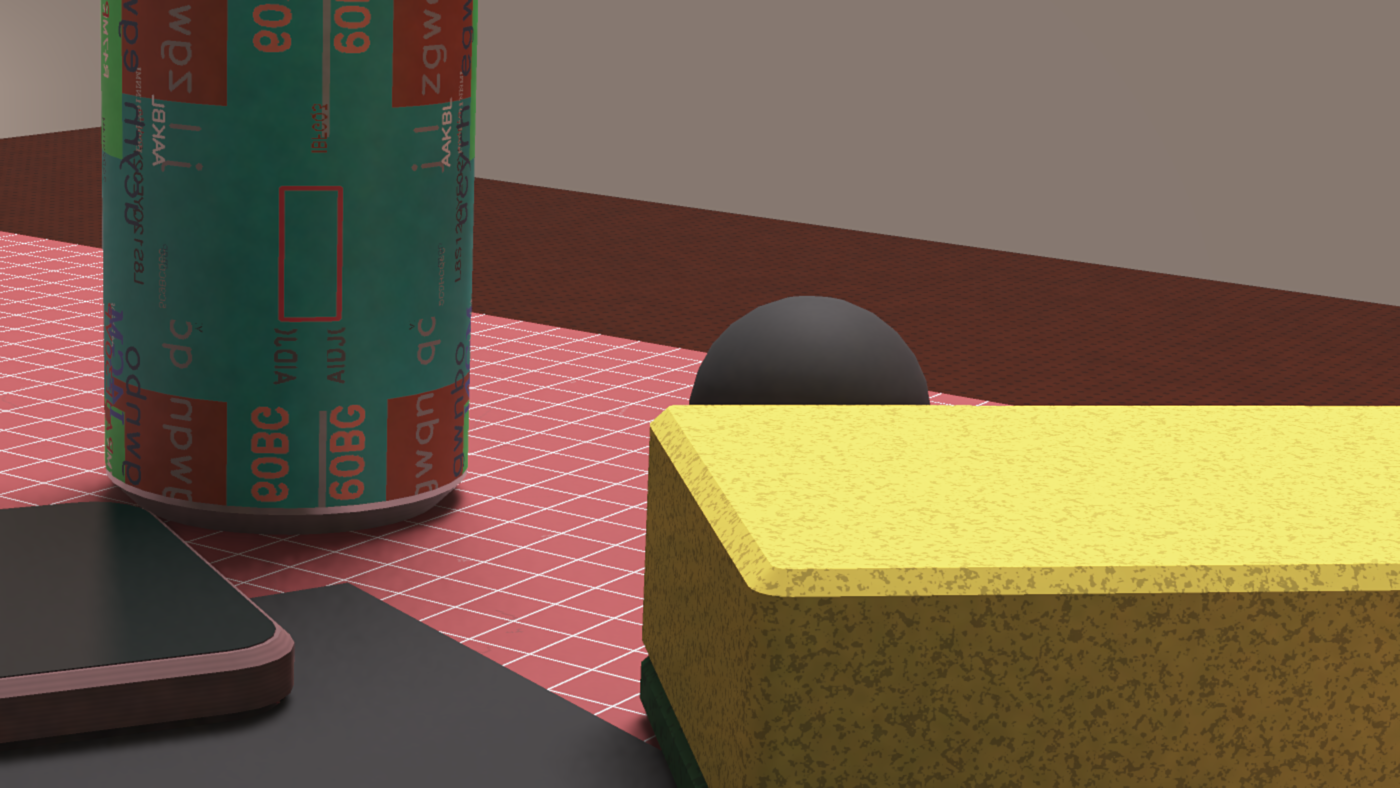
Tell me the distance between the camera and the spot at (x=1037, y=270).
Its depth is about 4.874 meters.
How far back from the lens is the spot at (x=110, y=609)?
0.308 meters from the camera.
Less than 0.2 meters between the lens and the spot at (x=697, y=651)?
nope
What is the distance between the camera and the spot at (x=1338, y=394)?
The depth is 3.954 meters.
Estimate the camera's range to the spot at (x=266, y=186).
It's 0.360 meters away.
